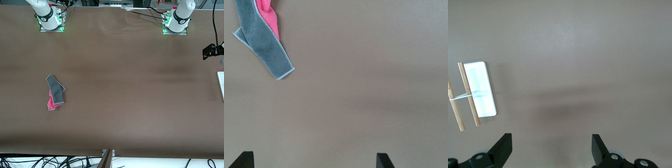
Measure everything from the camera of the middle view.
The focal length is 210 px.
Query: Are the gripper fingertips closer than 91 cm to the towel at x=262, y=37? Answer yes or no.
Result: Yes
